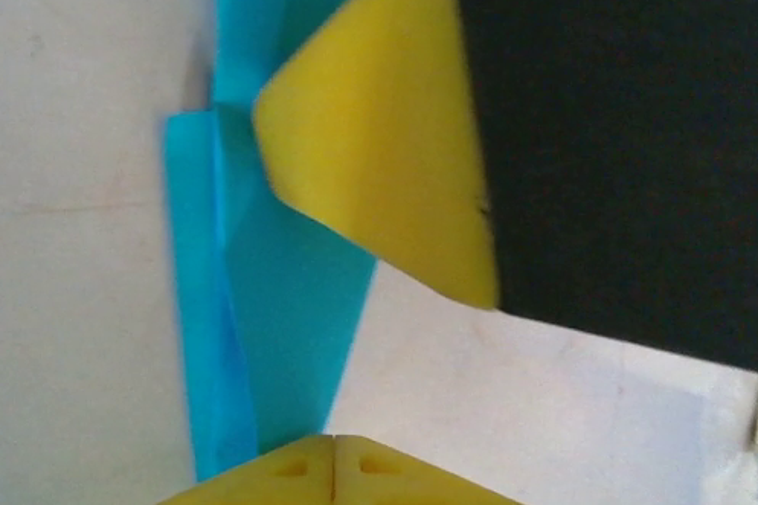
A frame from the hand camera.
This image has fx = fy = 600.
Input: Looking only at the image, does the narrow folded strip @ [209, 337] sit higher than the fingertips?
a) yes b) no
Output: a)
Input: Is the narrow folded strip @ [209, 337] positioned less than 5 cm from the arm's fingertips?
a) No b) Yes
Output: b)
